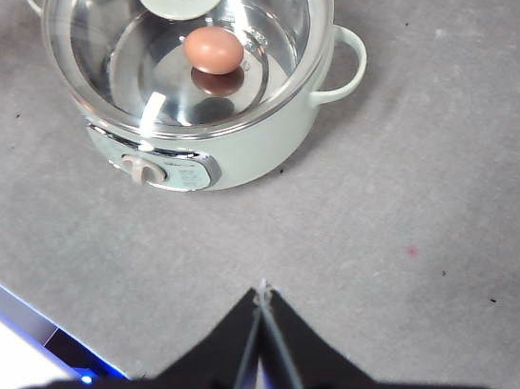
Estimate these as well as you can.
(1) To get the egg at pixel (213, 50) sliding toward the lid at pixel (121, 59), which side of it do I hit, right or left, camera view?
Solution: Right.
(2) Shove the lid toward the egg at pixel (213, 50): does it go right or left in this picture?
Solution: Right.
